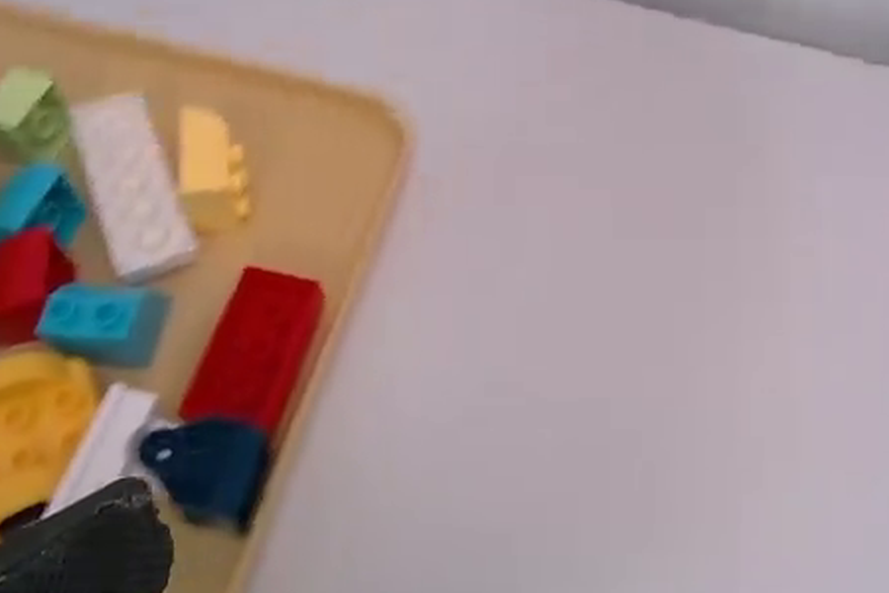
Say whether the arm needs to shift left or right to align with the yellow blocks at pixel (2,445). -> left
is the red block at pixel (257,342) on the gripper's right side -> No.
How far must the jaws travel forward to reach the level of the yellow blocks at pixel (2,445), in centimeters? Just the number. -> 13
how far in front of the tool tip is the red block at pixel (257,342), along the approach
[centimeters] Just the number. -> 17
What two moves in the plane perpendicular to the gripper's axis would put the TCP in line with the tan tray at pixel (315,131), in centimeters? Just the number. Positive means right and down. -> (-11, 4)
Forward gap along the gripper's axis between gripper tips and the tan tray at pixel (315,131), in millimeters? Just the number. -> 291
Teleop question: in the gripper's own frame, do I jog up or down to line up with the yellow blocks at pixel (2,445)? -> down
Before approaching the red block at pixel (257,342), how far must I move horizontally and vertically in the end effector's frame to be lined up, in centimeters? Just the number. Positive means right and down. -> (-10, 9)
